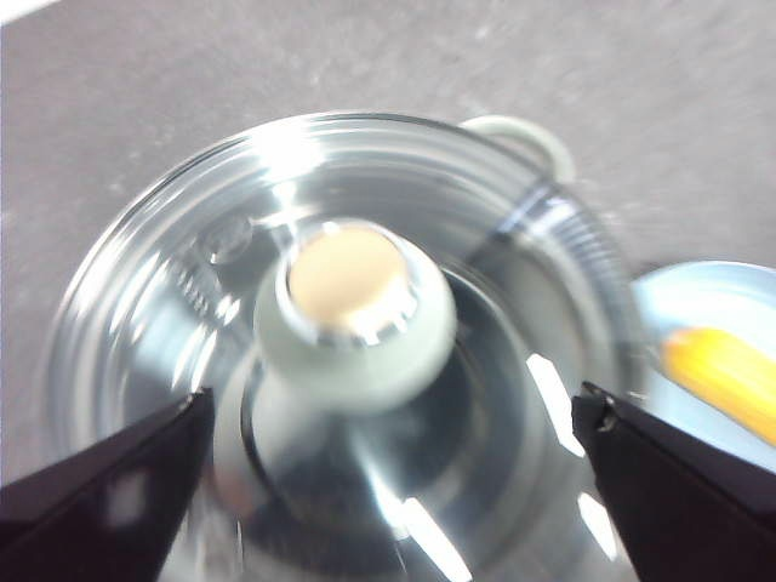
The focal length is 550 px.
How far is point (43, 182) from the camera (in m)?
0.425
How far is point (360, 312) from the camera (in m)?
0.173
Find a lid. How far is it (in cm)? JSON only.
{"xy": [317, 241], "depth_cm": 18.5}
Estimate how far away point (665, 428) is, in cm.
10.5
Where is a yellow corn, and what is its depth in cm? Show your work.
Position in the image: (718, 366)
Edge pixels: (712, 405), (750, 345)
Apparent size = sqrt((750 - 712)^2 + (405 - 345)^2) = 71 px
Physical size ≈ 4.4 cm
Depth = focal length * physical size / apparent size = 550 * 4.4 / 71 = 34.1 cm
